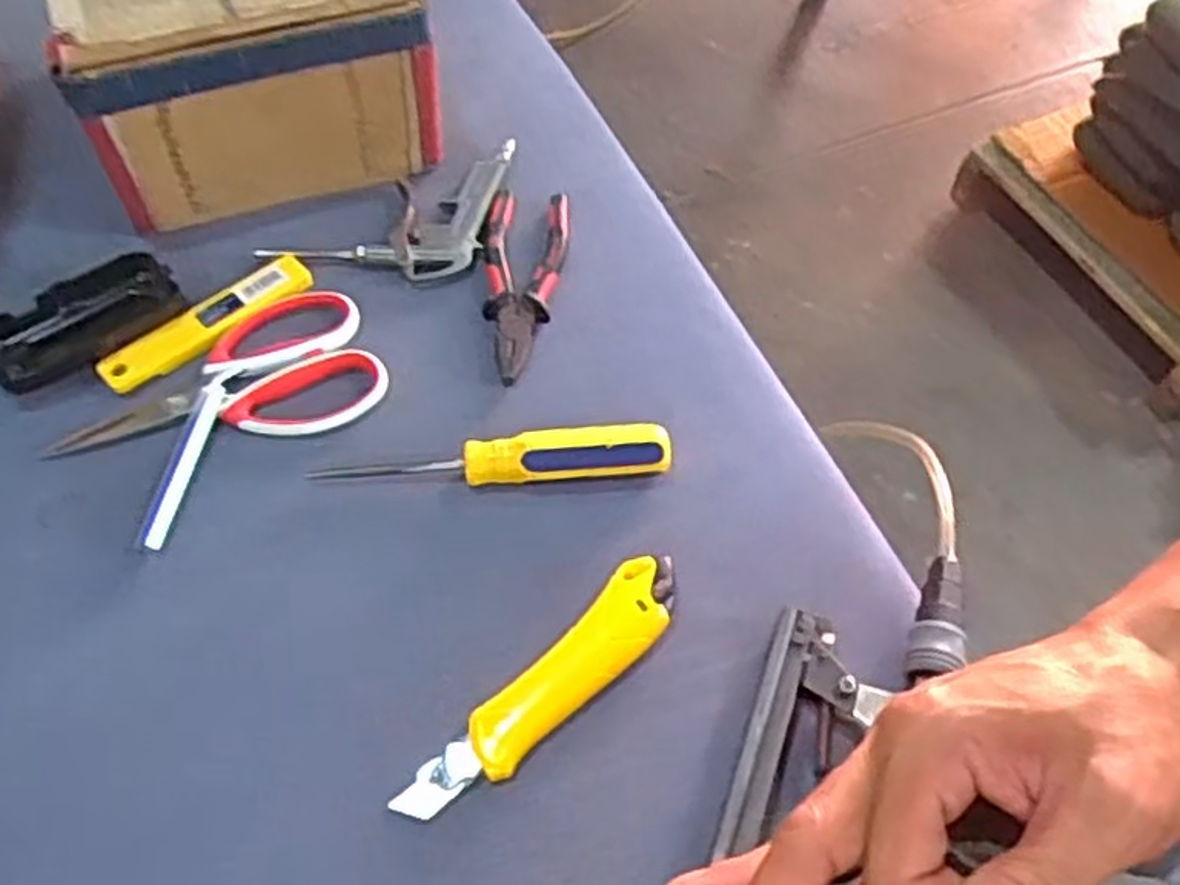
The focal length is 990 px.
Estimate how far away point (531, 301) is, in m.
0.624
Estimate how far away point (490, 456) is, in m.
0.539
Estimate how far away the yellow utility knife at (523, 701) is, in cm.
48.6
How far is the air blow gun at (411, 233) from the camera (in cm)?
66.3
